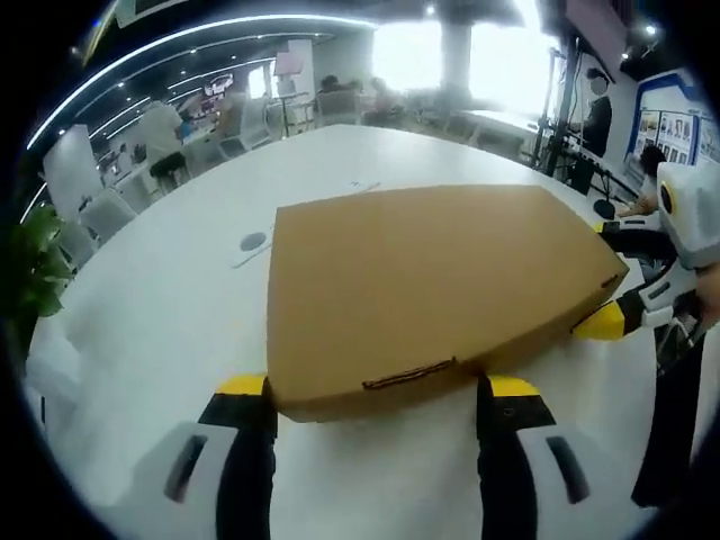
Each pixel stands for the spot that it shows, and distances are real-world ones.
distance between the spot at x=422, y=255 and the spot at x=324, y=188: 13.1 in
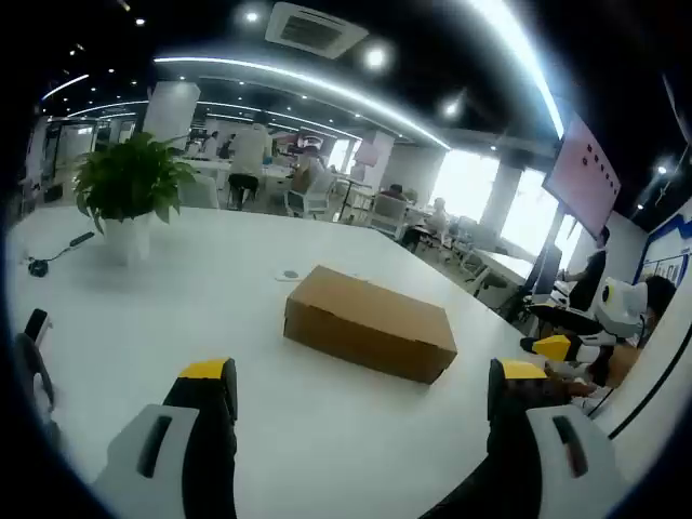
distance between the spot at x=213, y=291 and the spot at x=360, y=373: 13.8 in
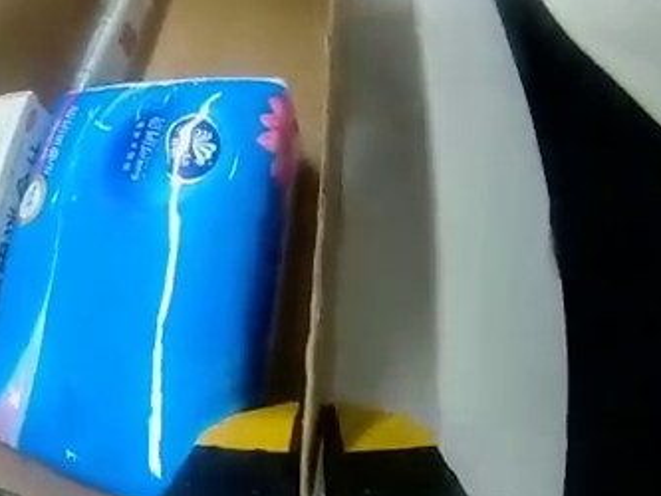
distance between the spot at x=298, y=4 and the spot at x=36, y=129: 5.9 in
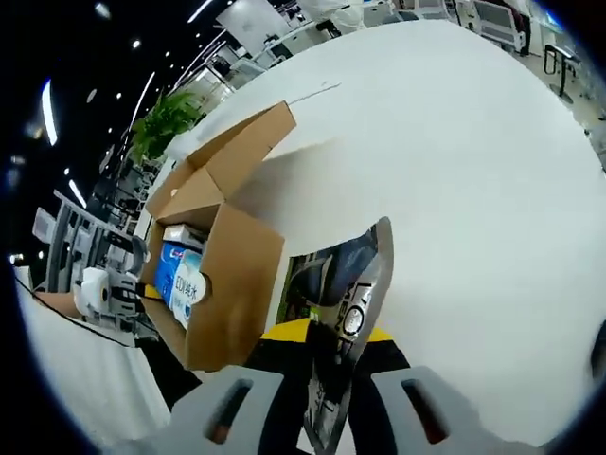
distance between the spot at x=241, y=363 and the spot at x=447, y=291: 7.9 in
